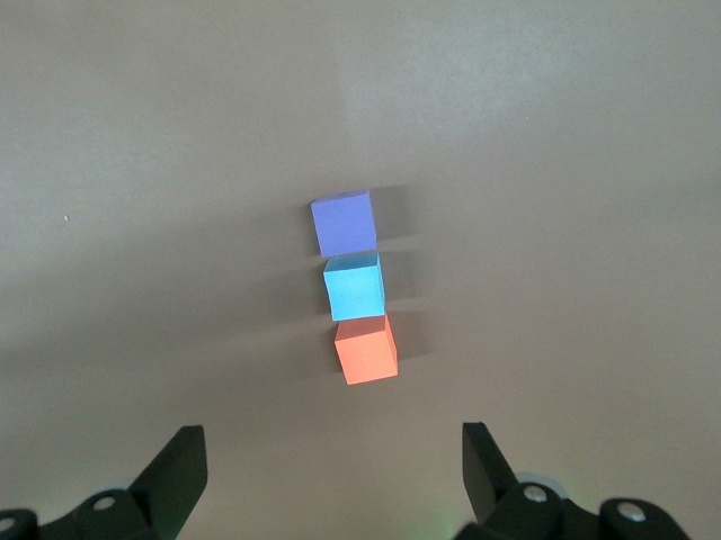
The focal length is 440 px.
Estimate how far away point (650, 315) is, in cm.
53.9
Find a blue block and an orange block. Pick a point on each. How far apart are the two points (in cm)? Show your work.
Blue block: at (344, 214), depth ≈ 46.2 cm
Orange block: at (364, 340), depth ≈ 50.6 cm
Gap in the image plane ≈ 14.2 cm
Depth gap = 50.6 − 46.2 = 4.4 cm
Total distance = √(gap in the image plane² + depth gap²) = √(14.2² + 4.4²) = 14.9 cm
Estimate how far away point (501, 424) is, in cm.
59.9
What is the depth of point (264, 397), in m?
0.605
